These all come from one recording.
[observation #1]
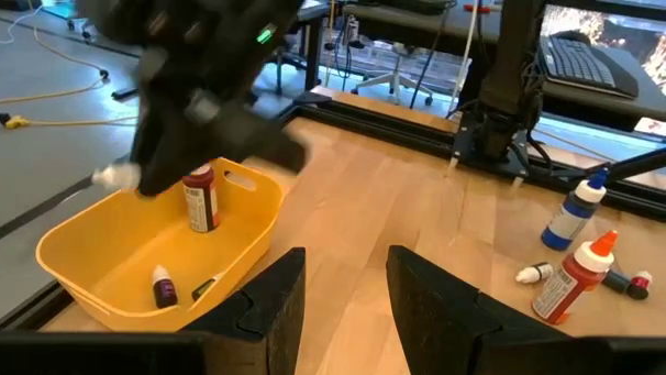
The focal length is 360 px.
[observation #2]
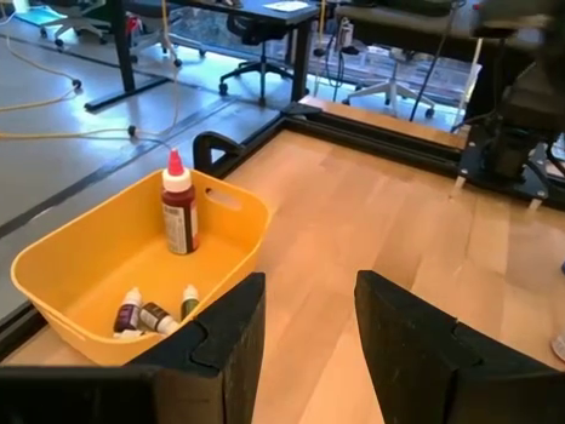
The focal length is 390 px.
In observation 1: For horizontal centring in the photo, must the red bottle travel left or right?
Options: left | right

left

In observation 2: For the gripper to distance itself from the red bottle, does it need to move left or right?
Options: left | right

right

